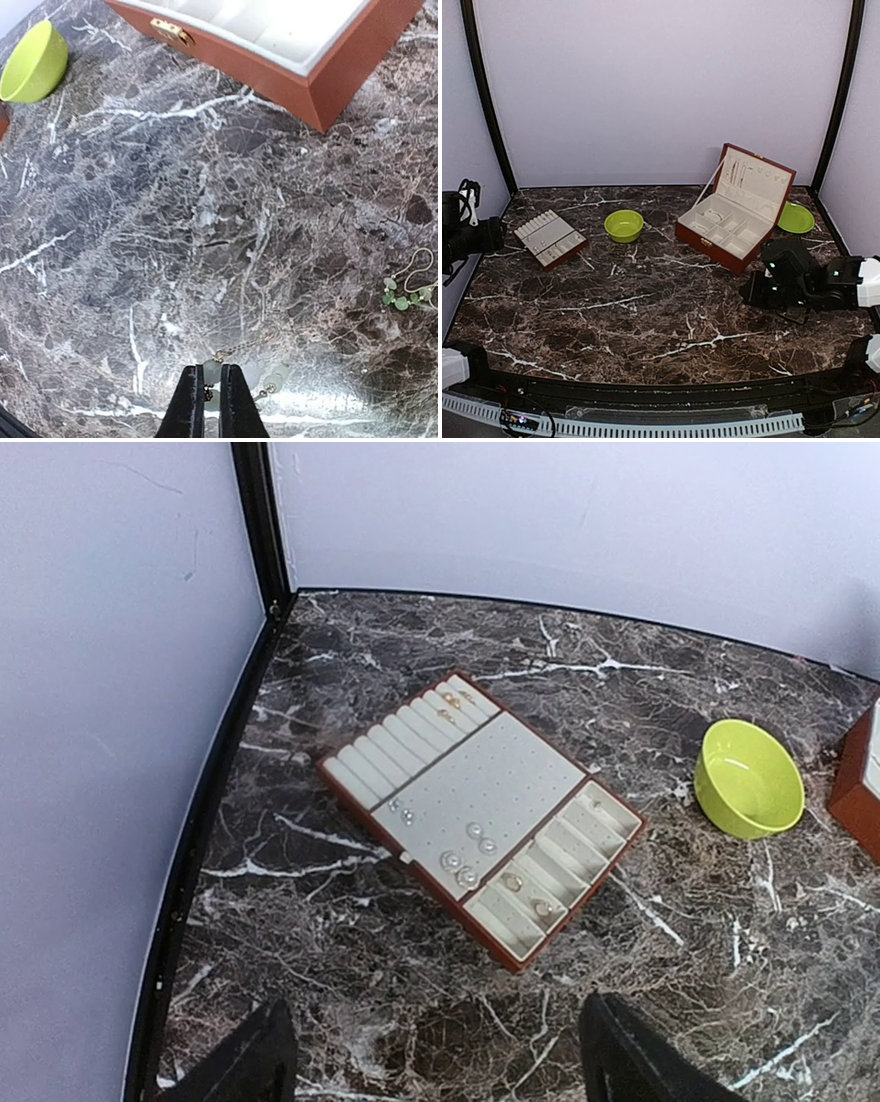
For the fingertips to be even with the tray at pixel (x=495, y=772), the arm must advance 26.5 centimetres.
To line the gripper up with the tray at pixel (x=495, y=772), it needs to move 4.7 centimetres to the right.
